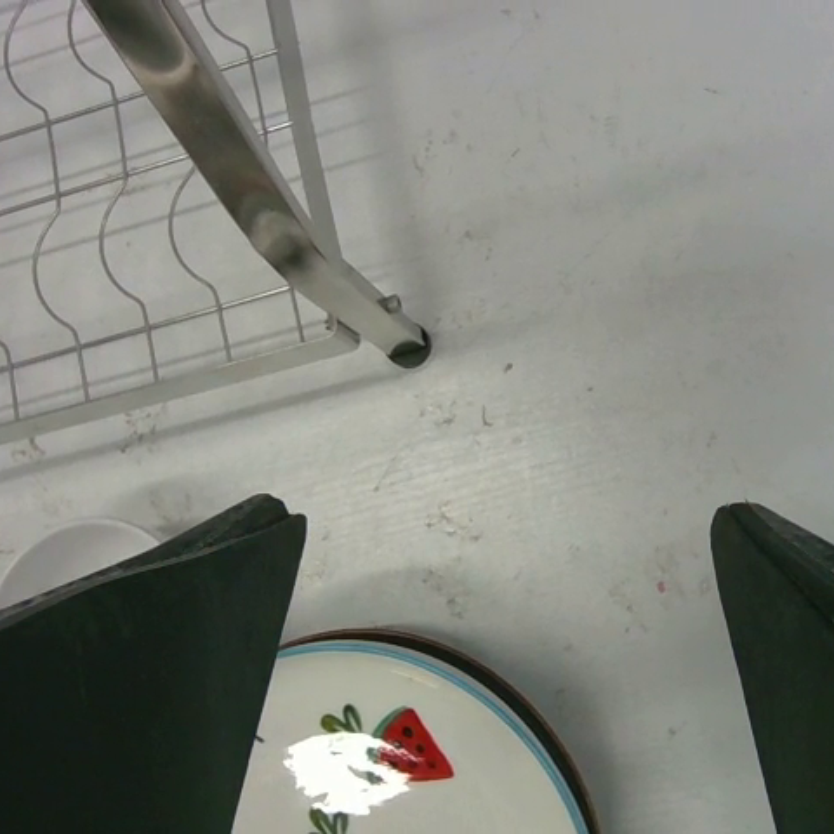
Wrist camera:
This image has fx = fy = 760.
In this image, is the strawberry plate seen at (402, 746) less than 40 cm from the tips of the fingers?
Yes.
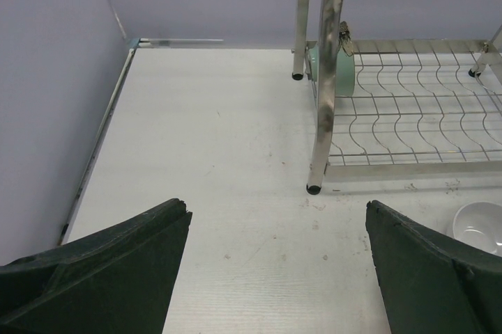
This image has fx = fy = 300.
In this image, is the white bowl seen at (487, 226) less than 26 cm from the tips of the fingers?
No.
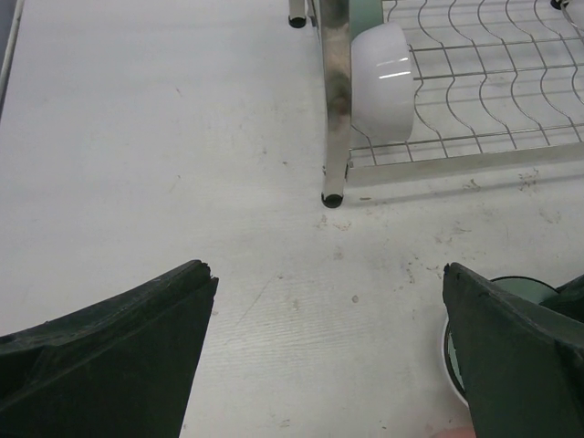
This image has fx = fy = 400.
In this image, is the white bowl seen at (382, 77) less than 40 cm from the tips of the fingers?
Yes.
